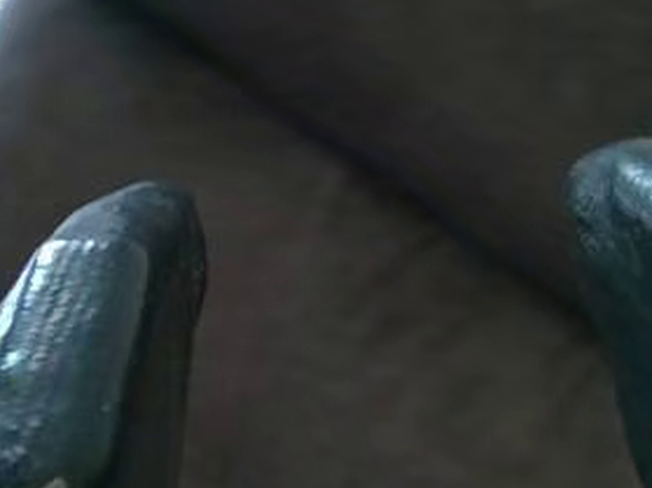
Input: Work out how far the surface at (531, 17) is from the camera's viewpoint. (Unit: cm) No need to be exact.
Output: It's about 44 cm away.
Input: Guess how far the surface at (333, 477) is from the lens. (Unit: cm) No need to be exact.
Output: The surface at (333, 477) sits about 49 cm away.
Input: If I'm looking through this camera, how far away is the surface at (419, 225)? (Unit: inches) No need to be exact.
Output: Roughly 19 in from the viewpoint.
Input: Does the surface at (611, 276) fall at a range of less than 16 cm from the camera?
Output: Yes.
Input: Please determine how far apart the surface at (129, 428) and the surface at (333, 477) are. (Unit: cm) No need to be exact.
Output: 44 cm or so.
